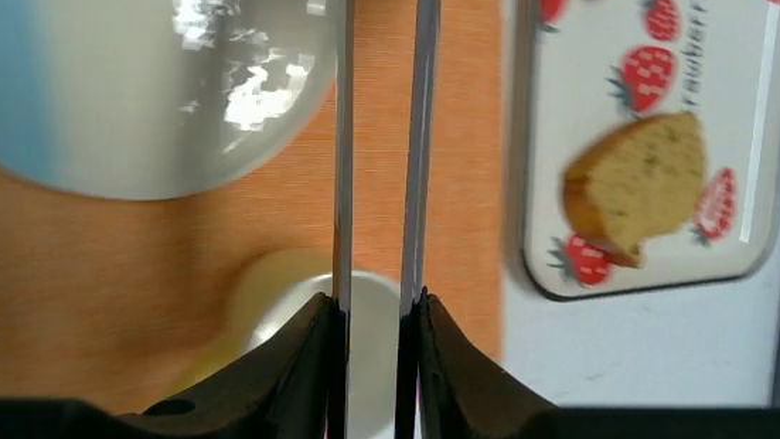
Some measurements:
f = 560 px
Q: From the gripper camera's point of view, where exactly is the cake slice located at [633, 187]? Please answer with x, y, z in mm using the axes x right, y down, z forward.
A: (162, -40, 384)
